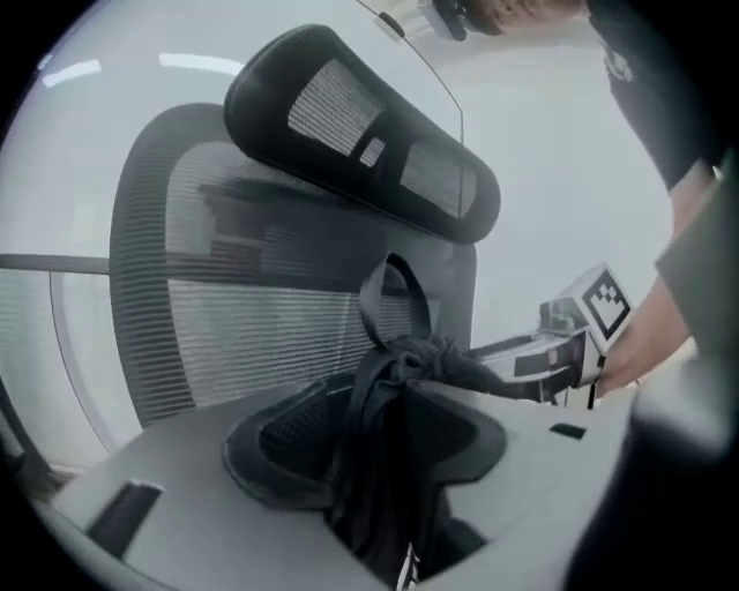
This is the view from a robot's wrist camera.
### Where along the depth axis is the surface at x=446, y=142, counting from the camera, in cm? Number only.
20.7

